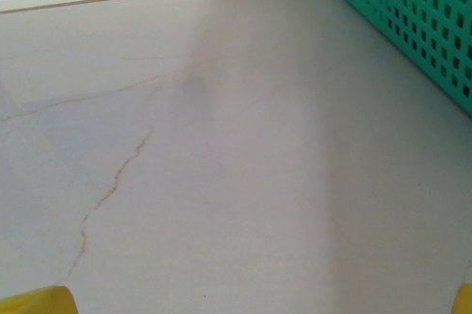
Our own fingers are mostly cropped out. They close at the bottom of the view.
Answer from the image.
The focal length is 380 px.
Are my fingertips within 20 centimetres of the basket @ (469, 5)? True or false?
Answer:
True.
